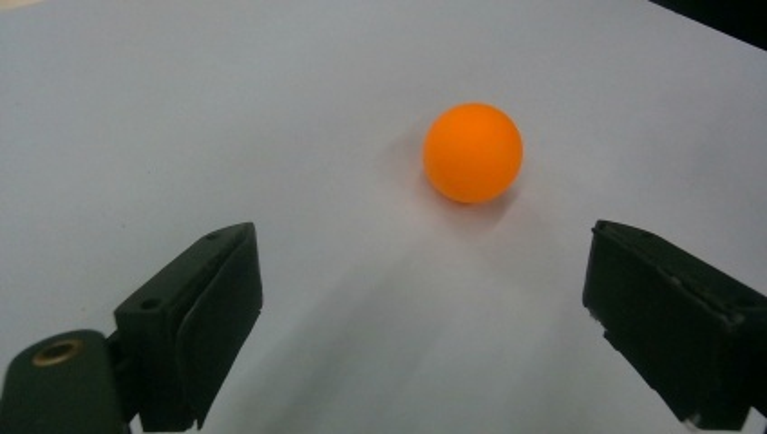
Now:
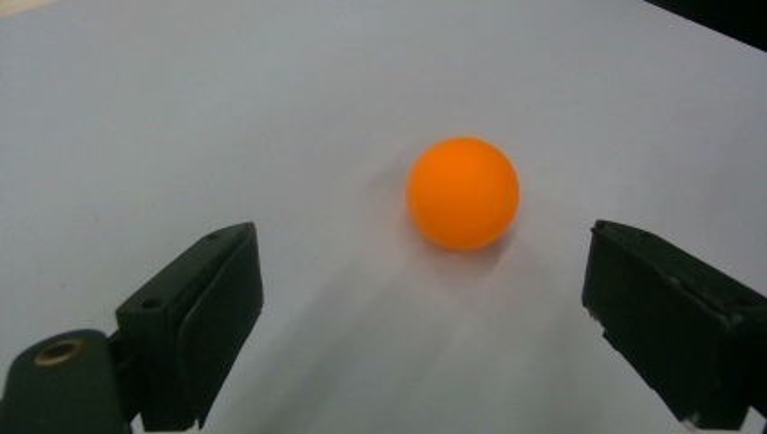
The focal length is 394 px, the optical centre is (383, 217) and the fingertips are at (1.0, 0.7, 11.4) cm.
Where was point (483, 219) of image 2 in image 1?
[492, 174]
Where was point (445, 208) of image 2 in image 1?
[459, 164]
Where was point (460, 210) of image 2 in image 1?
[472, 165]
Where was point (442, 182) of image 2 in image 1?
[457, 141]
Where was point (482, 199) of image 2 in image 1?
[491, 155]
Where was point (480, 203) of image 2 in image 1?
[489, 158]
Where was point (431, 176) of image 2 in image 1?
[446, 137]
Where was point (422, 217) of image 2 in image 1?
[438, 174]
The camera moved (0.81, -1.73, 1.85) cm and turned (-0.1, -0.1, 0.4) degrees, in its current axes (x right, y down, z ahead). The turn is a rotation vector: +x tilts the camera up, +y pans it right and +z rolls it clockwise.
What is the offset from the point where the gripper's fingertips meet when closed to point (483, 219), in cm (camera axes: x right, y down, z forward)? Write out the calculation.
In image 1: (492, 174)
Lens distortion: small
Without the rotation = (492, 174) rotated by (0.1, 0.1, -0.4) degrees = (492, 173)
Parallax in y = 173 - 219 = -46 px
Pixels from centre = 173 - 217 = -44 px
Depth = (focal length × move down - pixels from centre × move ahead) / parallax = (394 × (-1.73) - (-44) × 1.85) / (-46) = (-681.62 - (-81.4)) / (-46) = -600.22 / (-46) = 13.0 cm
Right of the camera = (x - centre x) × depth / focal length = (483 - 383) × 13.0 / 394 = 3.3 cm
Down from the camera = (y - centre y) × depth / focal length = (219 - 217) × 13.0 / 394 = 0.1 cm
From the fingertips = (right, down, depth) - fingertips = (3.3, 0.1, 13.0) - (1.0, 0.7, 11.4) = (2.3, -0.6, 1.6) cm
Is that point where the fingertips would close? no
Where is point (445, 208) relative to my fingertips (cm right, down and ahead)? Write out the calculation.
In image 1: (459, 164)
Lens distortion: small
Without the rotation = (459, 164) rotated by (0.1, 0.1, -0.4) degrees = (459, 163)
Parallax in y = 163 - 208 = -45 px
Pixels from centre = 163 - 217 = -54 px
Depth = (focal length × move down - pixels from centre × move ahead) / parallax = (394 × (-1.73) - (-54) × 1.85) / (-45) = (-681.62 - (-99.9)) / (-45) = -581.72 / (-45) = 12.9 cm
Right of the camera = (x - centre x) × depth / focal length = (445 - 383) × 12.9 / 394 = 2.0 cm
Down from the camera = (y - centre y) × depth / focal length = (208 - 217) × 12.9 / 394 = -0.3 cm
From the fingertips = (right, down, depth) - fingertips = (2.0, -0.3, 12.9) - (1.0, 0.7, 11.4) = (1.0, -1.0, 1.5) cm
Is that point where the fingertips would close? no
